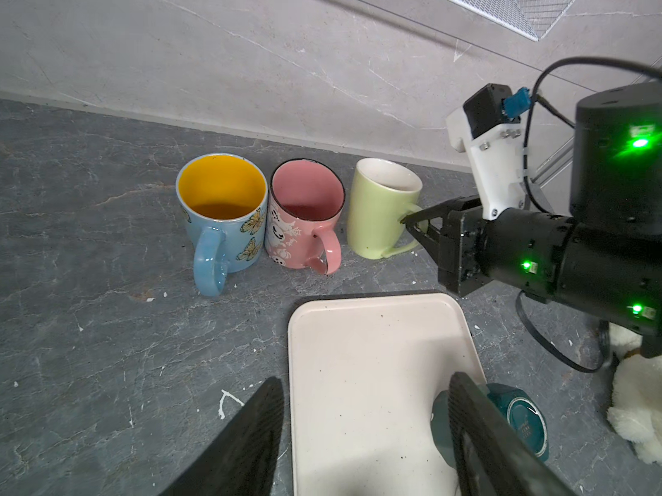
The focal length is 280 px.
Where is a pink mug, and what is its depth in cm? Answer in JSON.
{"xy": [308, 191], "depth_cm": 37.0}
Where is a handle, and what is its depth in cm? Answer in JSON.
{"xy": [209, 253], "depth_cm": 26.2}
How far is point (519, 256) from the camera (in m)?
0.196
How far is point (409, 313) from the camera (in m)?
0.417
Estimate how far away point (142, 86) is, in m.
0.419
